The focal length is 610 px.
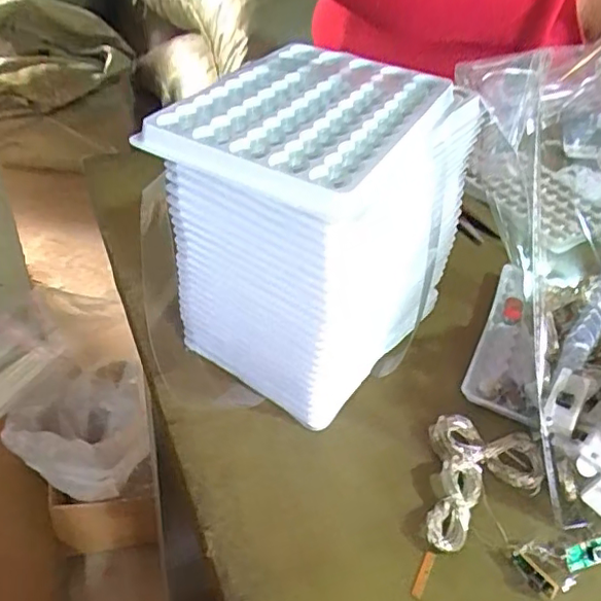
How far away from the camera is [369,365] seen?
0.340 metres

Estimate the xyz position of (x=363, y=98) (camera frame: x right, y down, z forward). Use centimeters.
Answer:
(2.9, -9.2, 28.0)

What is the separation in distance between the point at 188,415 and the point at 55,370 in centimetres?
73.7

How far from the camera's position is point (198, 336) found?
0.336 m

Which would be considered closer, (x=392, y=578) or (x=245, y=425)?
(x=392, y=578)

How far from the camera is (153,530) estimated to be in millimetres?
961

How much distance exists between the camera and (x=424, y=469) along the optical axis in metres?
0.299

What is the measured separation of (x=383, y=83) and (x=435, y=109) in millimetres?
34

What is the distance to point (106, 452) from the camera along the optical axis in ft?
2.750

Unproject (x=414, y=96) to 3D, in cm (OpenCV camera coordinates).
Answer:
(5.3, -9.5, 28.4)

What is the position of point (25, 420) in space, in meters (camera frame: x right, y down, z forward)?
(-0.417, 0.182, 0.929)

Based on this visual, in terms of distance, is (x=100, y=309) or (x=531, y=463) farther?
(x=100, y=309)

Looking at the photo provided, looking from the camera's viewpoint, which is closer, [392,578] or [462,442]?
[392,578]

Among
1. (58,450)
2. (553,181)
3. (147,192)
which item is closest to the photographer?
(147,192)

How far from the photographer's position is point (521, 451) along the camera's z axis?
0.300 m

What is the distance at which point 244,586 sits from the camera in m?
0.247

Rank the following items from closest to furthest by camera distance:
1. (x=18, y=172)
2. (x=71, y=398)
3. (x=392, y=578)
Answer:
(x=392, y=578), (x=71, y=398), (x=18, y=172)

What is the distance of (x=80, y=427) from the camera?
3.344 ft

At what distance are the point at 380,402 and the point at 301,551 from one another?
9.4 cm

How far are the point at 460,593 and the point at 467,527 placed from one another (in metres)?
0.029

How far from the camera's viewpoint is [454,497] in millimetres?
277

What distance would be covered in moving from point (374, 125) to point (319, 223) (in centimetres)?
5.4

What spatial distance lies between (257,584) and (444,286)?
230 mm
